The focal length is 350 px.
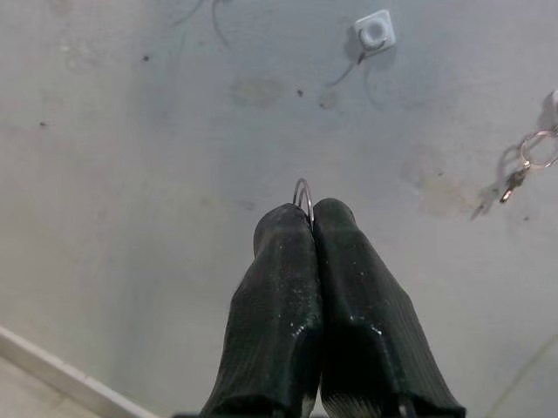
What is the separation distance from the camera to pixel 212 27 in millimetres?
500

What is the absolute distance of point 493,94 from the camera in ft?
1.404

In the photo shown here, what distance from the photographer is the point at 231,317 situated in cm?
6.1

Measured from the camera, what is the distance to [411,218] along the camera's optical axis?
0.497 meters

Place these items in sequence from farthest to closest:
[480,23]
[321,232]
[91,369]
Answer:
[91,369], [480,23], [321,232]

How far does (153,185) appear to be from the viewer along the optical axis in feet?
2.012

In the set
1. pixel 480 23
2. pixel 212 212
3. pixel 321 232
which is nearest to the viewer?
pixel 321 232

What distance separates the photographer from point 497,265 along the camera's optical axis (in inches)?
18.93

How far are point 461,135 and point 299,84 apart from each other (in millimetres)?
224

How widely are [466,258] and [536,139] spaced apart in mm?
174

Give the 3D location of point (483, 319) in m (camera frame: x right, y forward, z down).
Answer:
(0.295, 0.506, 0.165)

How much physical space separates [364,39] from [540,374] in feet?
1.734

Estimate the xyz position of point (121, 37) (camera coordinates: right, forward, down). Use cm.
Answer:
(-24.5, 54.8, -26.1)

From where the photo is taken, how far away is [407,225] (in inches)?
19.75

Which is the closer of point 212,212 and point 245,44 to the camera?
point 245,44

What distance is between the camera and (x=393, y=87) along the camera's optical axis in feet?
1.500

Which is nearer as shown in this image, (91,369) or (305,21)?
(305,21)

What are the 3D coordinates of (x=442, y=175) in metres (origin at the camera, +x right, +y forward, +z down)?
(0.219, 0.470, -0.039)

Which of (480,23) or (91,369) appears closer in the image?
(480,23)

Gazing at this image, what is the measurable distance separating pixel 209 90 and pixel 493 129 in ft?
1.280

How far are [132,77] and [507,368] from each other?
2.379ft

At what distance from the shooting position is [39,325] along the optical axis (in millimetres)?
849

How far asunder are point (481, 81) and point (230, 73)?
0.331 m
